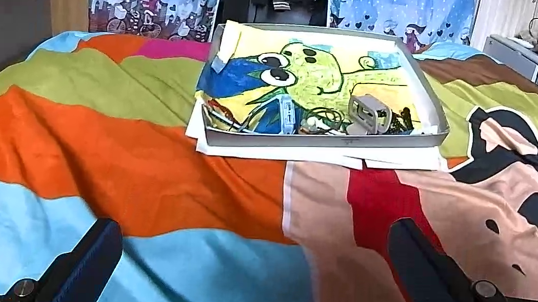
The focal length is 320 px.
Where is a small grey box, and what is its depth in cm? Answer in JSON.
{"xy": [371, 113], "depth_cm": 37.1}
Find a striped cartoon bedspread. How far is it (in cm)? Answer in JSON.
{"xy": [97, 154], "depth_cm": 35.9}
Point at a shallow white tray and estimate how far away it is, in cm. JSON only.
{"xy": [435, 105], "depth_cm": 43.0}
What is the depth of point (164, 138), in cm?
39.7
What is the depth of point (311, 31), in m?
0.55
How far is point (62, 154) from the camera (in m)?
0.32
